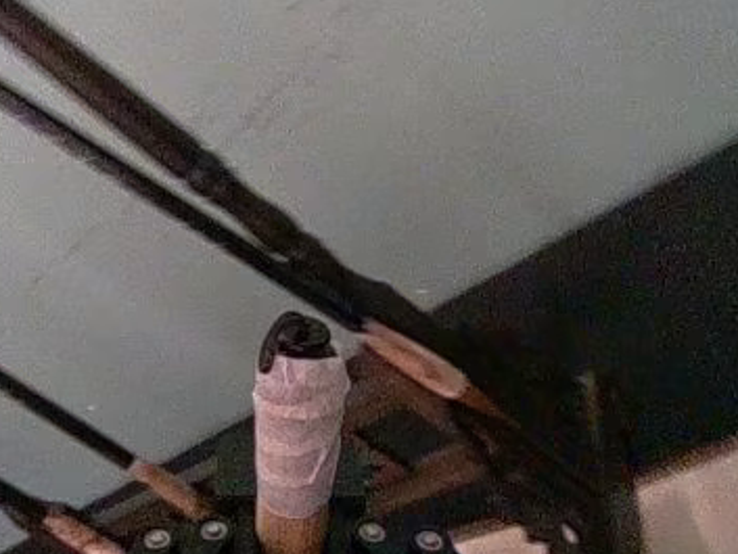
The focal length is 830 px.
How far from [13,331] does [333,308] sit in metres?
0.41

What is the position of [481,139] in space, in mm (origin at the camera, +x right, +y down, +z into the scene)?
(55, -69, 415)

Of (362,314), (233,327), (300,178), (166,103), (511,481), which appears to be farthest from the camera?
(233,327)

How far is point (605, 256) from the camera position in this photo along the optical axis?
417mm

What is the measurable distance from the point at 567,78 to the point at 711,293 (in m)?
0.11

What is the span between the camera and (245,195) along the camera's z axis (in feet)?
0.78

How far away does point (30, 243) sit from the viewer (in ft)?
1.66

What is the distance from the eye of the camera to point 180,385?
23.43 inches

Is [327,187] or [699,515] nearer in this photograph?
[699,515]

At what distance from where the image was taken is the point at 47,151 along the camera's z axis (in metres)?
0.45

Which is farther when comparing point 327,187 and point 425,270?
point 425,270

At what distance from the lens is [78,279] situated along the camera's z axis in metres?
0.53

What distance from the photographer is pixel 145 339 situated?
1.846 feet

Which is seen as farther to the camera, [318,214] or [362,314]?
[318,214]

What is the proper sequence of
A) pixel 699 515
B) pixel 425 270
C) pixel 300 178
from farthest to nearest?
pixel 425 270 → pixel 300 178 → pixel 699 515

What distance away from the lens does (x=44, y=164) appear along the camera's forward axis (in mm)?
455

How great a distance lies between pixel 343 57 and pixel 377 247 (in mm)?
125

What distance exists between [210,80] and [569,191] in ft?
0.62

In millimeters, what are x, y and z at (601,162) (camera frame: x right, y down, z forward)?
(112, -57, 418)

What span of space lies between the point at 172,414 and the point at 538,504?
39.2cm

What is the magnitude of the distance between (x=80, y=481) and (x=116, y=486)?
0.04 m

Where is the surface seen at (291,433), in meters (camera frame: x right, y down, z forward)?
(-0.012, 0.024, 0.128)

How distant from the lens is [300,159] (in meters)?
0.43
